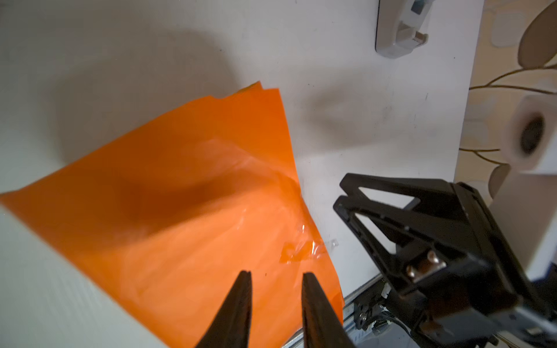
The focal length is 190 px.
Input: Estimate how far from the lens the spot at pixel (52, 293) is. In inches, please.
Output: about 6.1 inches
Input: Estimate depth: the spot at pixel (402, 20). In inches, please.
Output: about 9.4 inches
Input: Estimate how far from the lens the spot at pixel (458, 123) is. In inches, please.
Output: about 16.8 inches
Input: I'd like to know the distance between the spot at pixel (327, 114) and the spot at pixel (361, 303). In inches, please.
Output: about 13.3 inches
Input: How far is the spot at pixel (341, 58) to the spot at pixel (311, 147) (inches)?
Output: about 4.3 inches
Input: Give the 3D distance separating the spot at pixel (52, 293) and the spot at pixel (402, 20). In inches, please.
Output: about 17.2 inches
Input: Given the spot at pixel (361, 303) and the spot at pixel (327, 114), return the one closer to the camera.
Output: the spot at pixel (327, 114)
